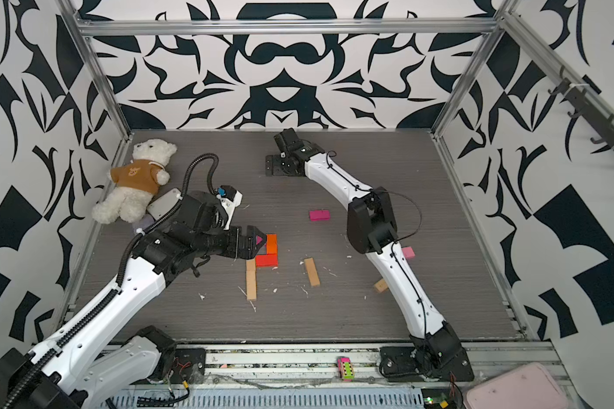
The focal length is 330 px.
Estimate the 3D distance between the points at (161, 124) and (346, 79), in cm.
68.8
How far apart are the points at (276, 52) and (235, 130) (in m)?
0.362
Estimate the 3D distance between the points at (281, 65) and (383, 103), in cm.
40.3
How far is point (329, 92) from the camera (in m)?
1.150
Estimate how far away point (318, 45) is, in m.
1.016
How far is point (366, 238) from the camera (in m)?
0.691
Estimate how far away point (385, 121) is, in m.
1.258
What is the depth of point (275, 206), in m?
1.028
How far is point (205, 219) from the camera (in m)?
0.597
